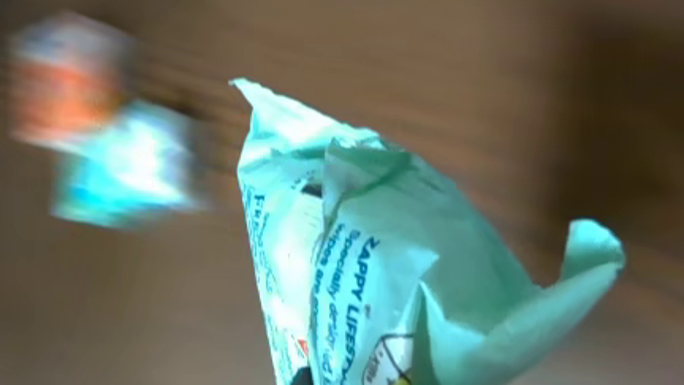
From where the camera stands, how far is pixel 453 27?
0.248m

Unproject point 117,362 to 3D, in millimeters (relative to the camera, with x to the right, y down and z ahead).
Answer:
(-135, 102, 305)

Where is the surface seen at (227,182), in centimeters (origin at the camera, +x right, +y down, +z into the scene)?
(-6.4, -0.5, 29.1)

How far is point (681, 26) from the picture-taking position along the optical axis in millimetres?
205

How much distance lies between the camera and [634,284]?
19.7 cm

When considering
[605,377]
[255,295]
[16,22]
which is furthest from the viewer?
[16,22]

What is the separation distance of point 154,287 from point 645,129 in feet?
0.868

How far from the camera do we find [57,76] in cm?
32.6

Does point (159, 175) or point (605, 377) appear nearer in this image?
point (605, 377)

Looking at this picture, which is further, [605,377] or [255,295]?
[255,295]

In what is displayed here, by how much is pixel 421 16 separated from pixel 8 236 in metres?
0.323

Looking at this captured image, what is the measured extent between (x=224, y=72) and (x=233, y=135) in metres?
0.040

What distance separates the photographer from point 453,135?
23.9 cm

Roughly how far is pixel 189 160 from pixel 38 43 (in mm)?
144

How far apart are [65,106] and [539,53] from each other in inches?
10.64

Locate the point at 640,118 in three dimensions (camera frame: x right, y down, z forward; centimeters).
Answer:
(12.0, -3.0, 20.6)

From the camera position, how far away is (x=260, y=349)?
26.4 cm

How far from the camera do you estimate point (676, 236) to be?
19.4 centimetres

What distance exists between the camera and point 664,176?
199mm

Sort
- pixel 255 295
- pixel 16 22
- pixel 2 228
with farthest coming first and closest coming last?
pixel 16 22
pixel 2 228
pixel 255 295

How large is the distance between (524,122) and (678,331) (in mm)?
102

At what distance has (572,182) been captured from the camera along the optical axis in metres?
0.213

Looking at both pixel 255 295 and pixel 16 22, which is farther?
pixel 16 22
